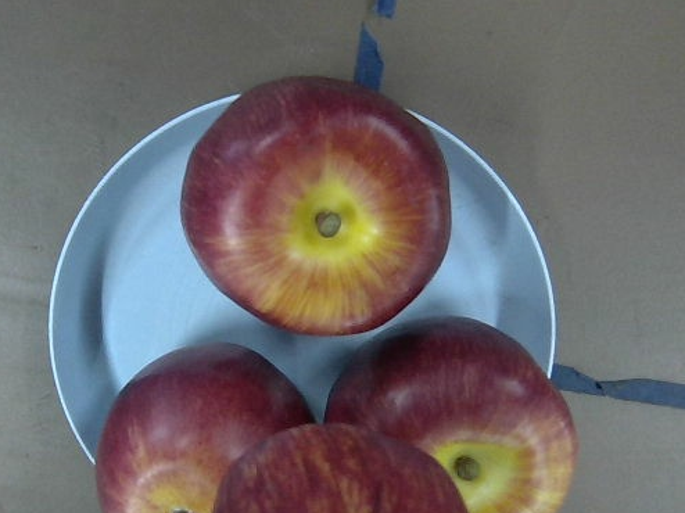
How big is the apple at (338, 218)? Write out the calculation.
Physical size: about 7.4 cm
Opposite edges: (211, 128), (428, 282)
Size in the image = sqrt((428 - 211)^2 + (282 - 128)^2) = 266 px
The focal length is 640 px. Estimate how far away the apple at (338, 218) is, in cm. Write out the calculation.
Distance from the camera = focal length * physical size / size in the image = 640 * 7.4 / 266 = 17.8 cm
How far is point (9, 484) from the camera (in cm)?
27.5
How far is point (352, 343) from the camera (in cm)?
24.2
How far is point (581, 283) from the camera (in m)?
0.240
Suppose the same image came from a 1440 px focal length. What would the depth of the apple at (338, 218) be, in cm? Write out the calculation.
Distance from the camera = focal length * physical size / size in the image = 1440 * 7.4 / 266 = 40.1 cm
